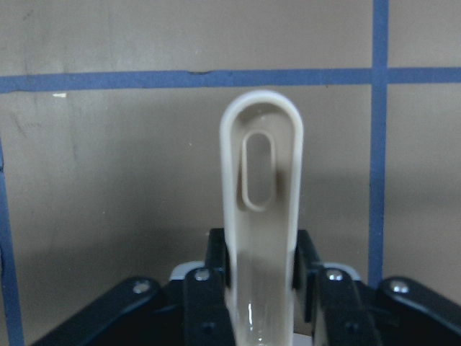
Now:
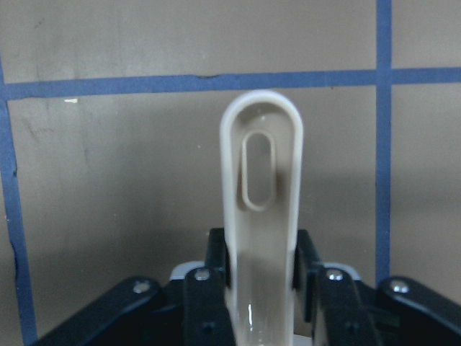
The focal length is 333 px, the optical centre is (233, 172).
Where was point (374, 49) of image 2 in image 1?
[371, 47]
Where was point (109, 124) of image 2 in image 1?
[98, 119]
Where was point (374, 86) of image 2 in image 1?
[369, 85]
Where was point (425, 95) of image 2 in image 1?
[421, 95]
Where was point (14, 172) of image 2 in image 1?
[1, 168]
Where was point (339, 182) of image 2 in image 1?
[333, 182]
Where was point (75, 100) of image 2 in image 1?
[64, 95]
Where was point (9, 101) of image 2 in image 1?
out of view
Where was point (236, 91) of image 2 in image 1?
[229, 87]
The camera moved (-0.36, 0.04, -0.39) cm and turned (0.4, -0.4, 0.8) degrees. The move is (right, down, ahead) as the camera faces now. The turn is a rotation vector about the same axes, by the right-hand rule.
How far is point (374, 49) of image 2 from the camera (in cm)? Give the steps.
Match in image 1: (371, 47)
Lens distortion: small
Corrected for the turn = (371, 47) rotated by (-0.4, 0.4, -0.8) degrees = (372, 47)
Shift in x = 372 - 374 = -2 px, too small to triangulate
Depth by eye ≈ 20.6 cm
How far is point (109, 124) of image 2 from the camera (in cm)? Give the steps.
Match in image 1: (98, 119)
Lens distortion: small
Corrected for the turn = (98, 119) rotated by (-0.4, 0.4, -0.8) degrees = (100, 123)
Shift in x = 100 - 109 = -9 px, too small to triangulate
Depth by eye ≈ 20.6 cm
